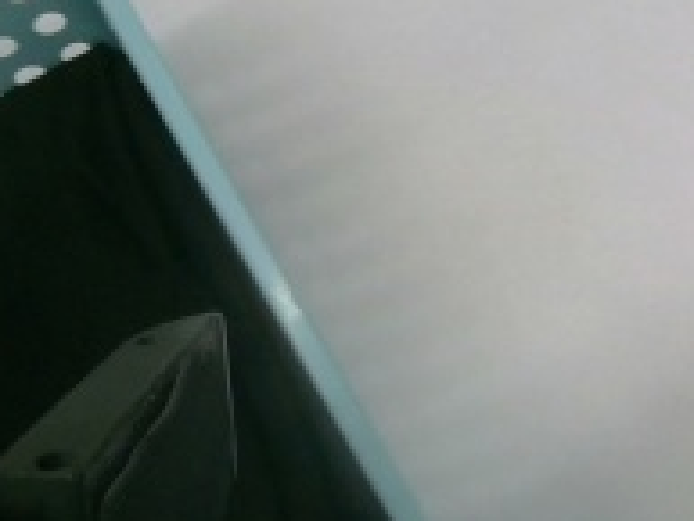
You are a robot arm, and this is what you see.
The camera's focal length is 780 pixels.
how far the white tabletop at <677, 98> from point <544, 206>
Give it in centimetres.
Roughly 5.9 centimetres

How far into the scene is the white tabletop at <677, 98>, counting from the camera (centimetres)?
Roughly 25.3 centimetres

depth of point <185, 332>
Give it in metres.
Roughly 0.095 metres

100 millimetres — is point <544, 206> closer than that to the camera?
No

